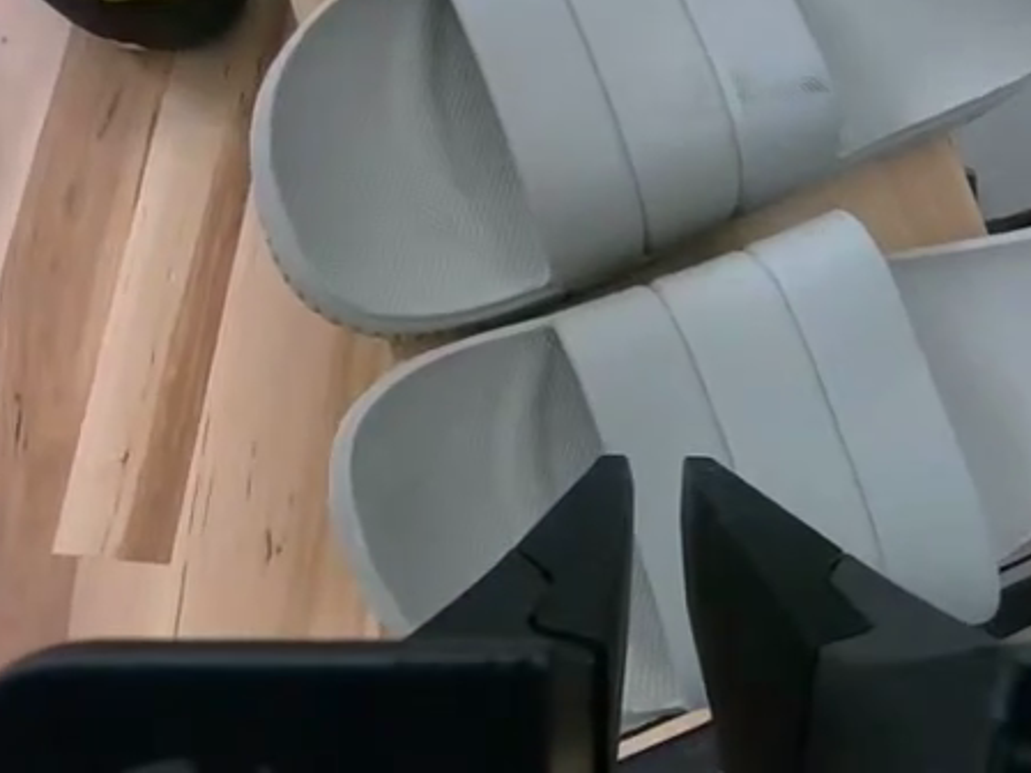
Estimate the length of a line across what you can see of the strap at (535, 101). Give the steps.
Physical span ≈ 2.2 cm
Opposite edges: (499, 116), (596, 79)
Span in pixels = sqrt((596 - 499)^2 + (116 - 79)^2) = 104 px
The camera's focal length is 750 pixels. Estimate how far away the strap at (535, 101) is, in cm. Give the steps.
Distance = focal length * physical span / span in pixels = 750 * 2.2 / 104 = 15.9 cm
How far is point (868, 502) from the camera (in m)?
0.142
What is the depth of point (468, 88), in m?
0.174
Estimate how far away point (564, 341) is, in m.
0.161
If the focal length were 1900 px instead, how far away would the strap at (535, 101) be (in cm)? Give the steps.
Distance = focal length * physical span / span in pixels = 1900 * 2.2 / 104 = 40.2 cm
